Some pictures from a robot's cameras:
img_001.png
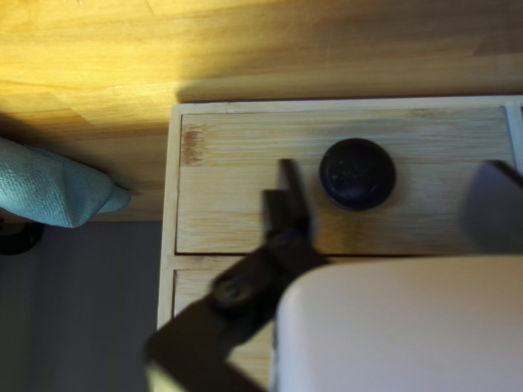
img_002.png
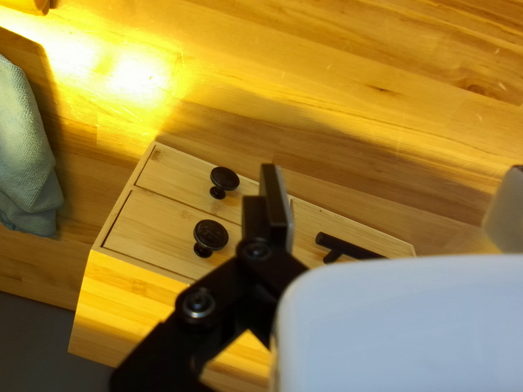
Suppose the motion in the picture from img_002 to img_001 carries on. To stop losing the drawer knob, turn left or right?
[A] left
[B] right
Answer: [B]
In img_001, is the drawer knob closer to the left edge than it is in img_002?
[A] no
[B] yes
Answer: [A]
